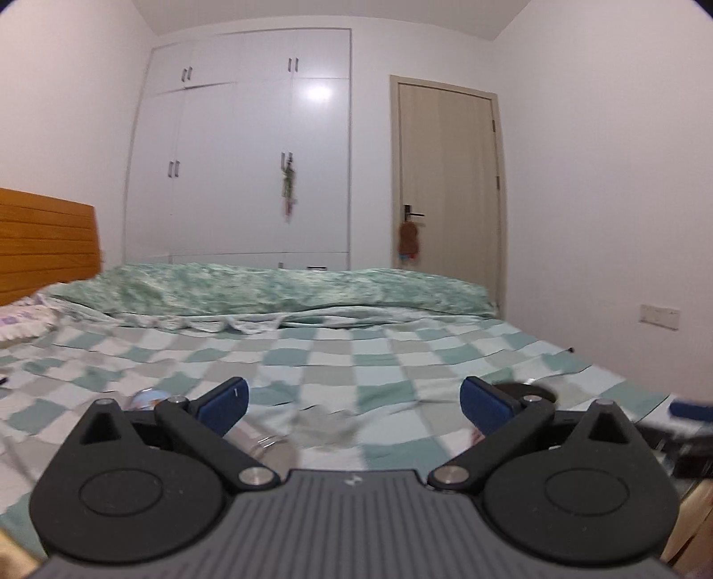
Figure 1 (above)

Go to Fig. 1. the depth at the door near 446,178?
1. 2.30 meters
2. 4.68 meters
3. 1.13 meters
1.
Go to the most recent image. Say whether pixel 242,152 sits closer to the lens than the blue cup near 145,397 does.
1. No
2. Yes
1.
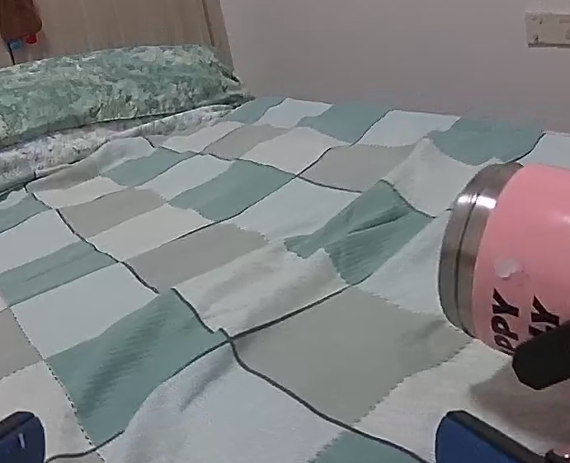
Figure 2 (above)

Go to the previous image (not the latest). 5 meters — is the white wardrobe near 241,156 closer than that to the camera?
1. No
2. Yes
2.
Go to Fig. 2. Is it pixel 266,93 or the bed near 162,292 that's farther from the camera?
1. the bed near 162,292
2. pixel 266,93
2.
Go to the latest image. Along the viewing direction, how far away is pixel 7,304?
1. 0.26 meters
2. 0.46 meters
2.
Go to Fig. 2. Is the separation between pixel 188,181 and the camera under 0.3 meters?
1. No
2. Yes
1.
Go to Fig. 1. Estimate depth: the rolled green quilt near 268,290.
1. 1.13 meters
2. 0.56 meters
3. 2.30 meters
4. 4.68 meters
1.
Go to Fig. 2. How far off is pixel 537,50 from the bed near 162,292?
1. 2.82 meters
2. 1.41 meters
2.
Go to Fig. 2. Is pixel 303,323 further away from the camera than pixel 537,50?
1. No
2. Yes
1.
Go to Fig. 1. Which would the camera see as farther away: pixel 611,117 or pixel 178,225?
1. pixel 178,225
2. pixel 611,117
1.
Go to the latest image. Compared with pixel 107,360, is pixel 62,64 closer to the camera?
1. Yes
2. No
2.
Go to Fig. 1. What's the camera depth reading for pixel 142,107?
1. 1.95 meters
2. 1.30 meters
1.
